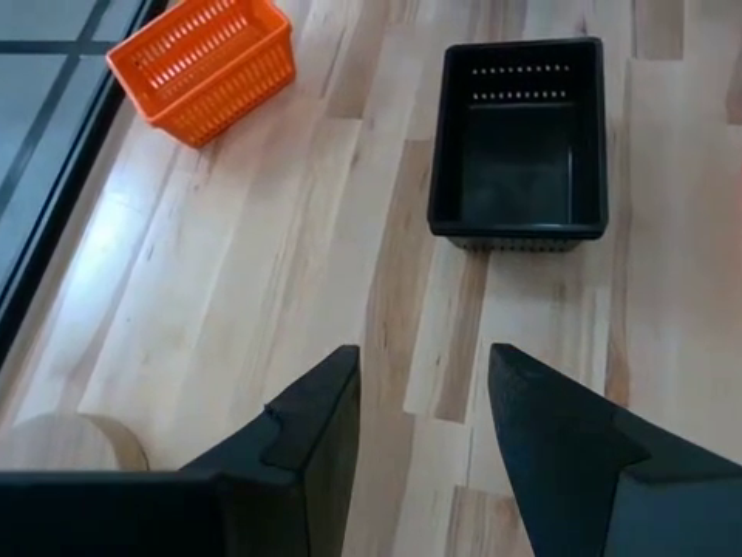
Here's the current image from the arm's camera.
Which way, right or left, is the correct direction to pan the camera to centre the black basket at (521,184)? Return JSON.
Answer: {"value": "right"}
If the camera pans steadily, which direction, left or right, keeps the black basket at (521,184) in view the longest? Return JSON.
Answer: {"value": "right"}
